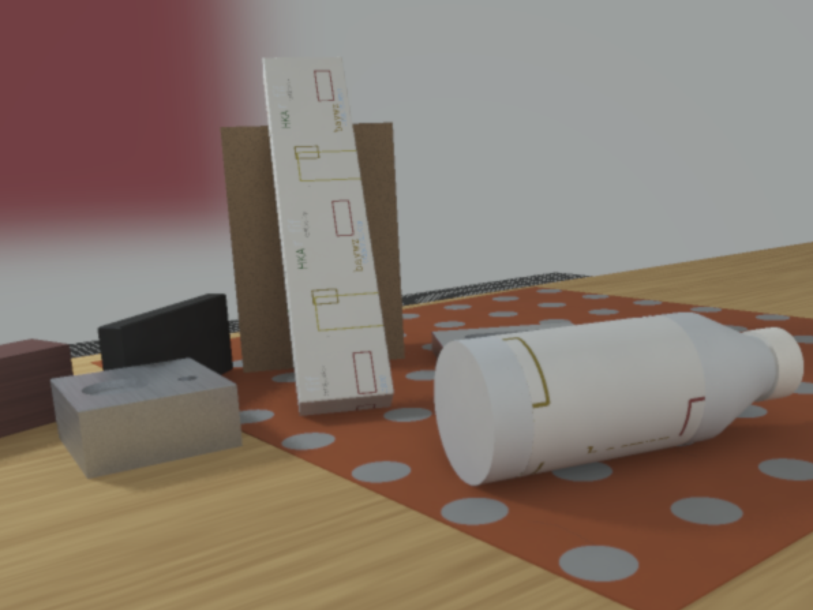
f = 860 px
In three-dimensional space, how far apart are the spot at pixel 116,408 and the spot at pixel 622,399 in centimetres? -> 19.5 cm
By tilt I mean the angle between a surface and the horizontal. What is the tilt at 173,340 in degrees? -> 90 degrees
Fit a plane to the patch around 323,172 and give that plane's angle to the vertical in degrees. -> 37 degrees
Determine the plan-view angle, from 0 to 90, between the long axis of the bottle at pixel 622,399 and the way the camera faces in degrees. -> 70 degrees
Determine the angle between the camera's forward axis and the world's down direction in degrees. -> 81 degrees
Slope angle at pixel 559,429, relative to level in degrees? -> 83 degrees
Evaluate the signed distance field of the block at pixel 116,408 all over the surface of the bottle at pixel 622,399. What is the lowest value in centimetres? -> 8.9 cm
